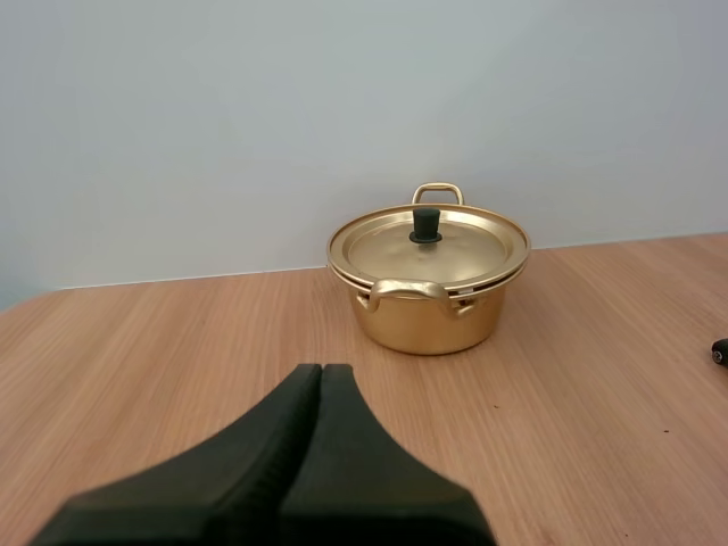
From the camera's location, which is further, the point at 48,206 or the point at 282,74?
the point at 48,206

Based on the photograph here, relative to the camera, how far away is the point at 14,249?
47.4 centimetres

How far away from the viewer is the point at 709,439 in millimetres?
272

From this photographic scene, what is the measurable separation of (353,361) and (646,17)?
0.41m

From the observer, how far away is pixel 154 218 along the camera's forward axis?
0.47 m

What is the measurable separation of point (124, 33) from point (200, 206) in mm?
166

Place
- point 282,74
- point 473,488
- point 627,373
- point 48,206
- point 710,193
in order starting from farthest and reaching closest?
point 710,193
point 48,206
point 282,74
point 627,373
point 473,488

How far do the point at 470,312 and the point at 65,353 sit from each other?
0.36 meters

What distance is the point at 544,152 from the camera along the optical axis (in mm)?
464

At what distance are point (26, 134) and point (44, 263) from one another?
142 millimetres

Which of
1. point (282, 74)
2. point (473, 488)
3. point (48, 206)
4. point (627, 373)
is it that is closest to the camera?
point (473, 488)

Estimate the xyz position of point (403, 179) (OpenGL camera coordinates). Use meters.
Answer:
(0.033, 0.098, -0.467)

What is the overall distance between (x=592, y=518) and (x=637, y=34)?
1.380 ft

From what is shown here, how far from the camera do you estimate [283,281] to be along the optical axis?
48.6cm

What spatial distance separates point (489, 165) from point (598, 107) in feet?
0.40

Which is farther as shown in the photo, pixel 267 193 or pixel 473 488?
pixel 267 193

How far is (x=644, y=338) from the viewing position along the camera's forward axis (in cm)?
36.2

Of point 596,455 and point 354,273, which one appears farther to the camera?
point 354,273

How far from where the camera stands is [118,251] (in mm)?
484

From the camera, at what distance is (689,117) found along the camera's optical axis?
0.46 metres

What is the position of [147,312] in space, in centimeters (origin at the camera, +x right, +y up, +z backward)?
(-22.8, -4.1, -44.7)

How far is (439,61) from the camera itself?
414 mm

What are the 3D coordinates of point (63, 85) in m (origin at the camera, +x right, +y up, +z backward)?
(-0.281, 0.170, -0.398)
